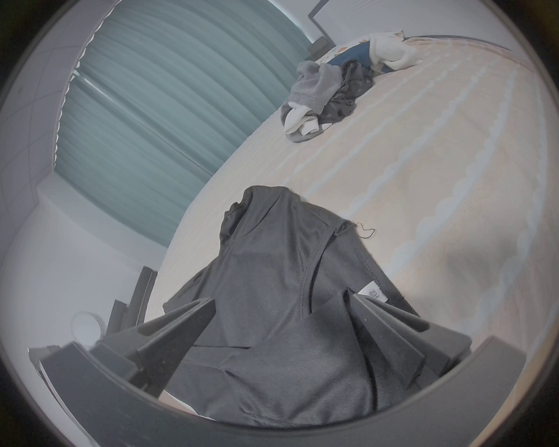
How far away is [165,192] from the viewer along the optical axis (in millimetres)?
1547

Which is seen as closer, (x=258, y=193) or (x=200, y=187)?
(x=258, y=193)

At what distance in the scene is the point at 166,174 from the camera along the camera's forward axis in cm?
140.7

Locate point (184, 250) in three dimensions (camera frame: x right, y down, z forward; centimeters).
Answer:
(-45.3, 12.6, 64.4)

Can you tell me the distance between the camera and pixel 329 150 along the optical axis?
24.7cm

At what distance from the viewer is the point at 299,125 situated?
0.31 metres

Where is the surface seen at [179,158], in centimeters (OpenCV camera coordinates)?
(-104.3, -68.7, 133.2)

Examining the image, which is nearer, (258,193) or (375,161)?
(375,161)

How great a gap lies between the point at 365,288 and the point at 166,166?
1917mm

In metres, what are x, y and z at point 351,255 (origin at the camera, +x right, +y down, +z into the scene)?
(0.069, 0.031, 0.135)

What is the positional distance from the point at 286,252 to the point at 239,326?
0.12 meters

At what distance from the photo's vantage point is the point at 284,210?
227 millimetres

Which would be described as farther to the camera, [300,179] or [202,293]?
[202,293]

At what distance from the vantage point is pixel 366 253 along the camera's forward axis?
0.12 meters

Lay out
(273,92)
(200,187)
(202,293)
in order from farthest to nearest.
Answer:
(200,187), (273,92), (202,293)

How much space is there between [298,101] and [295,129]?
0.07 meters

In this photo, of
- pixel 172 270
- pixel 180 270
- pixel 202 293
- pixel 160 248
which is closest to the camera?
pixel 202 293

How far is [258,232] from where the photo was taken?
253 millimetres

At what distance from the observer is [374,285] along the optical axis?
10.6cm

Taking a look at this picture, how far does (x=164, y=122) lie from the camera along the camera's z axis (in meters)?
1.05

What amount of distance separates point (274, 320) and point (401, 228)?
0.16m

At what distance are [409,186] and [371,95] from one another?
30.0 cm

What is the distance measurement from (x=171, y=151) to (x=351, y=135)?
5.631 ft
